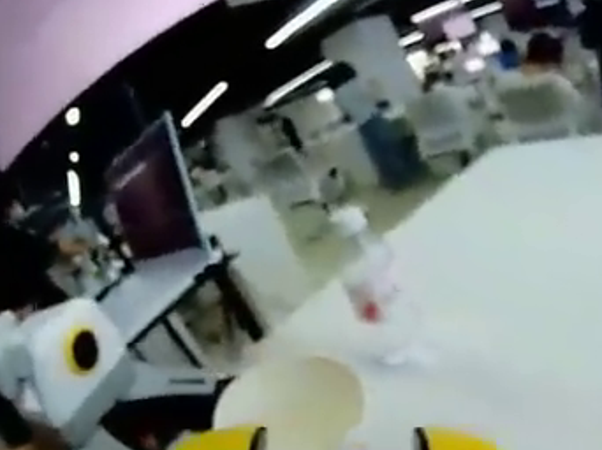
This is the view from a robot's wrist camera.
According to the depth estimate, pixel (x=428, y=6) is 4.56 m from the camera.
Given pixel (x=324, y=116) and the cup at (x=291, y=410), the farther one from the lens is pixel (x=324, y=116).
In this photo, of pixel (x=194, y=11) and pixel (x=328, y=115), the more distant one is pixel (x=328, y=115).
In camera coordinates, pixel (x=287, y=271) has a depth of 2.11 m.
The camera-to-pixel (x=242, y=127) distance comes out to 4.93 m.
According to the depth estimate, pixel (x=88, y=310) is 0.18 m from the camera.
